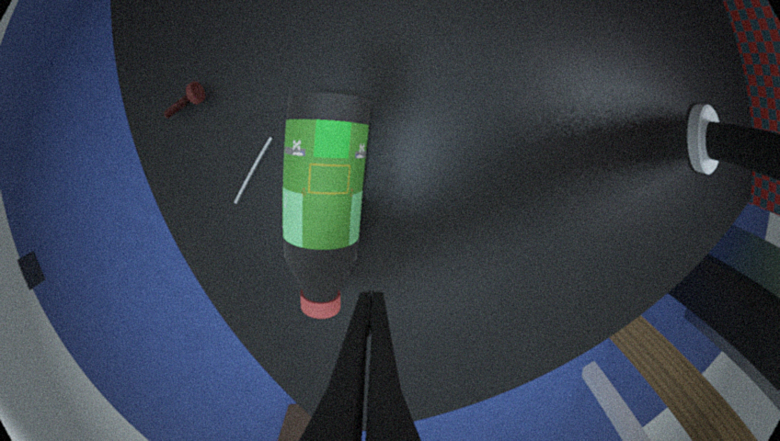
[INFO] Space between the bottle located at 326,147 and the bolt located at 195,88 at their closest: 0.087 m
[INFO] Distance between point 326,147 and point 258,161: 0.081 m
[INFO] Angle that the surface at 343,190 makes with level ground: 41°
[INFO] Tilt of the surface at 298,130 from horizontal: 26°
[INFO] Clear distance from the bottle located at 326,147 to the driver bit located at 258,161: 0.026 m
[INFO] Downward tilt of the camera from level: 73°
